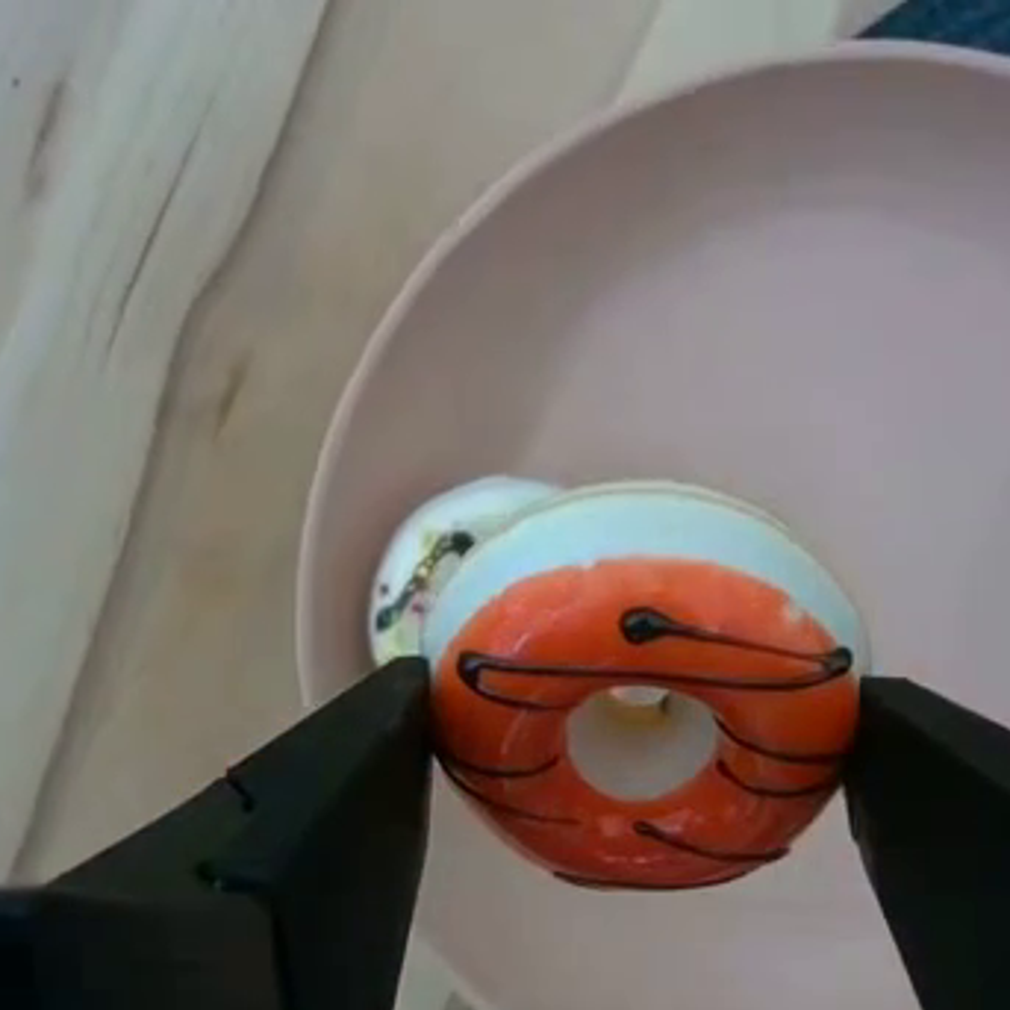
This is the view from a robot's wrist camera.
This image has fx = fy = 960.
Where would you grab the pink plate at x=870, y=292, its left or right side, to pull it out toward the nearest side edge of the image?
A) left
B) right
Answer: B) right
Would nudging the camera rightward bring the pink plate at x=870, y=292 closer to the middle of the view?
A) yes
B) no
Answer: A) yes
